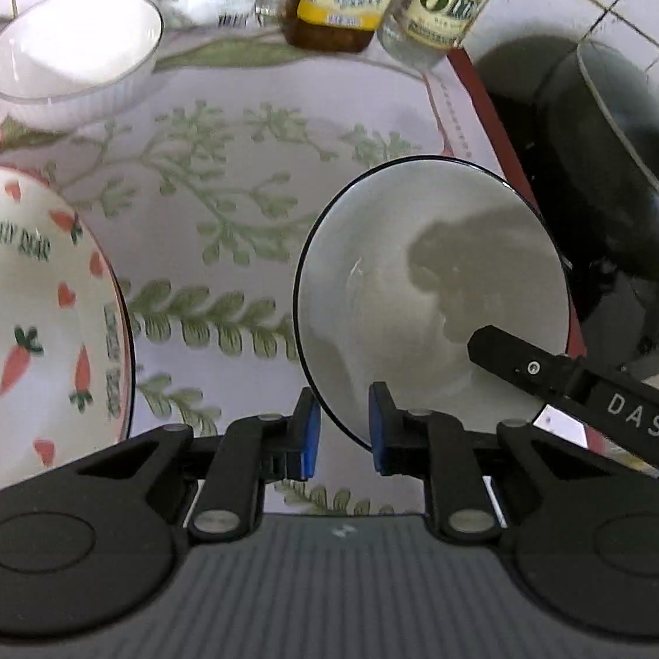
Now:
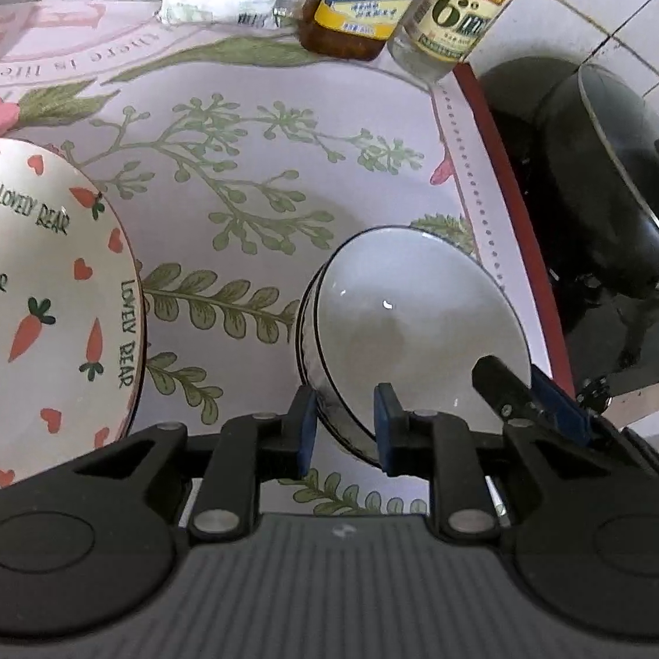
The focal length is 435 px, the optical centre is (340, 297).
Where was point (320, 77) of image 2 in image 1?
[306, 74]
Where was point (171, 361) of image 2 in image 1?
[166, 383]
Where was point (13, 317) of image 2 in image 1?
[1, 349]
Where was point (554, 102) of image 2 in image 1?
[554, 83]
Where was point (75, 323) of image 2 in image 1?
[62, 351]
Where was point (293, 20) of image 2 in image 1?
[276, 18]
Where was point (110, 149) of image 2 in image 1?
[93, 167]
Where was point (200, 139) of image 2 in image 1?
[185, 150]
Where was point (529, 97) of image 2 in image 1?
[529, 79]
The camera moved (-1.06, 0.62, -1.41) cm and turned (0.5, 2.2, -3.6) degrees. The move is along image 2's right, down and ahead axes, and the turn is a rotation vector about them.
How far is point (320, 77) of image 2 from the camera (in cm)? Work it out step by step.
Same point in image 1: (306, 74)
Lens distortion: too large to triangulate
Depth by eye: about 33.8 cm
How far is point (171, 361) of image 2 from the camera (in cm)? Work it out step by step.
Same point in image 1: (166, 383)
Lens distortion: too large to triangulate
Depth by eye: about 23.5 cm
